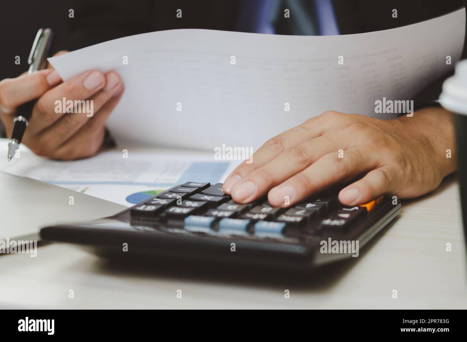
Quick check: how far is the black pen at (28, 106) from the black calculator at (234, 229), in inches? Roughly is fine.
I get 11 inches.
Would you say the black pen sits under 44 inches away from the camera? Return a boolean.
True
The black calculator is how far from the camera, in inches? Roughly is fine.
Depth: 13 inches.
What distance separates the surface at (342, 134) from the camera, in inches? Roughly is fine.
I'd say 16 inches.
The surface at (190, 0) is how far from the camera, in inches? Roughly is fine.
Looks like 30 inches.
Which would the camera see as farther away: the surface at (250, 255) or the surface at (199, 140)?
The surface at (199, 140), I'd say.
